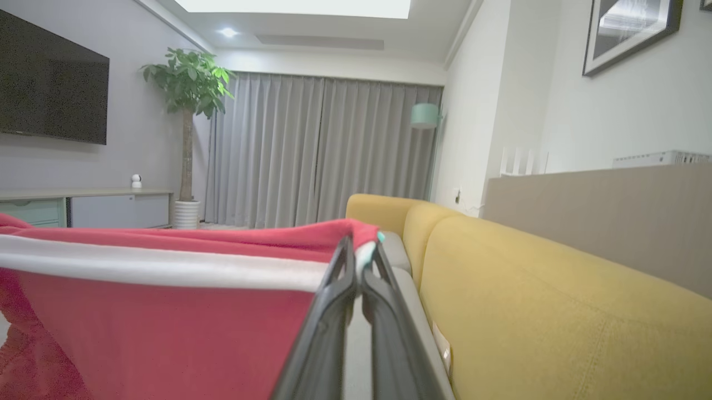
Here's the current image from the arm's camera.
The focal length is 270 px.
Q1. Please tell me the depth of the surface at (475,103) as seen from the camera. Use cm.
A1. ~195.4 centimetres

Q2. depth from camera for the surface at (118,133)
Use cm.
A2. ~239.3 centimetres

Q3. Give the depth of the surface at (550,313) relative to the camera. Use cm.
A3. ~40.5 centimetres

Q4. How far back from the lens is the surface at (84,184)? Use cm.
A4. ~216.3 centimetres

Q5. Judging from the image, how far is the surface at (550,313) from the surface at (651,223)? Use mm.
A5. ~387 millimetres

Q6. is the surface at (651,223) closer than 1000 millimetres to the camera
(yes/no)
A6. yes

